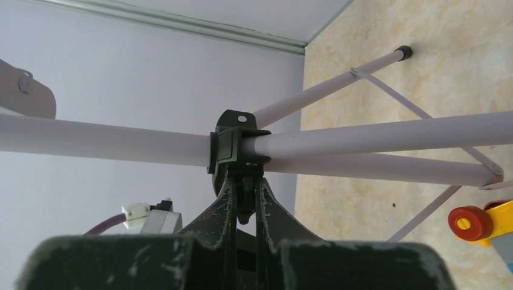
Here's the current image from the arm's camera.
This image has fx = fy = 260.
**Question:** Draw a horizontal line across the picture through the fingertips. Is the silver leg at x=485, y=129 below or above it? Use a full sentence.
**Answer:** The silver leg at x=485, y=129 appears above the fingertips in the picture.

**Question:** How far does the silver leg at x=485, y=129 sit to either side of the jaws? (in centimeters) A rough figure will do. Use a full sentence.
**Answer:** Lining my fingers up with the silver leg at x=485, y=129 takes a sideways move of 10 centimeters to the right.

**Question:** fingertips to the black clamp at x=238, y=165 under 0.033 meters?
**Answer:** yes

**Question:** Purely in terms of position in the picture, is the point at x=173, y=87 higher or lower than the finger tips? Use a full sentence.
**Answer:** The point at x=173, y=87 is higher in the picture.

